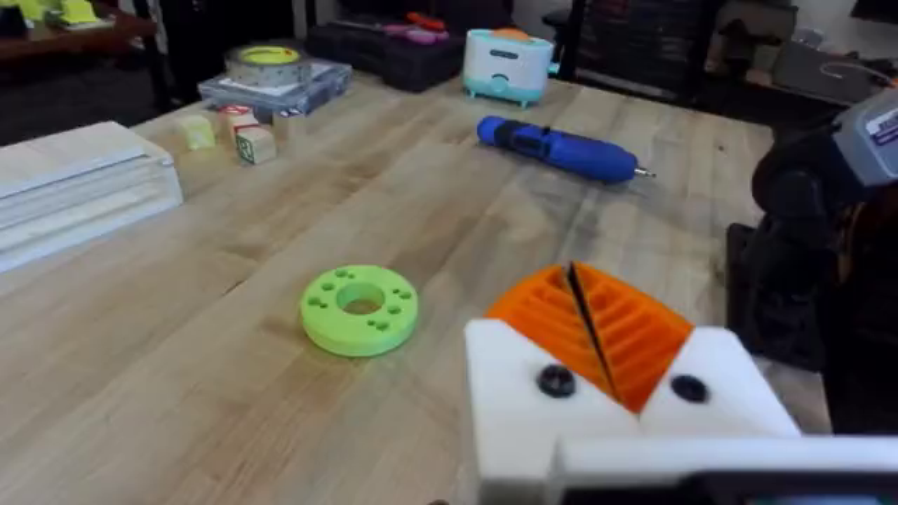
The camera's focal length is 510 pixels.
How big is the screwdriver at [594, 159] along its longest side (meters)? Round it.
0.23 m
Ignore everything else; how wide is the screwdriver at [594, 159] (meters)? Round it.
0.04 m
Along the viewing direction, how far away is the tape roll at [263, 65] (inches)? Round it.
27 in
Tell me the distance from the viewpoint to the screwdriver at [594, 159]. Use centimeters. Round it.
60 cm
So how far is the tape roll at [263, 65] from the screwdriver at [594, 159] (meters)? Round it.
0.45 m
